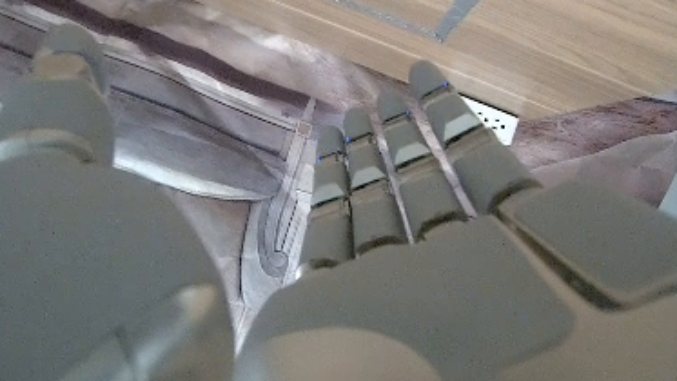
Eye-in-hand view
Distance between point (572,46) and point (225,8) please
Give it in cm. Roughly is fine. Approximately 55 centimetres.
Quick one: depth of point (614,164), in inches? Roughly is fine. Approximately 25 inches.
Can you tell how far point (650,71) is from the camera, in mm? Approximately 356 millimetres.
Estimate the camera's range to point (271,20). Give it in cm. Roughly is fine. Approximately 67 centimetres.
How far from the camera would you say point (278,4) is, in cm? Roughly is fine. Approximately 56 centimetres.
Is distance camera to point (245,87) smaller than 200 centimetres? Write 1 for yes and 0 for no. 1
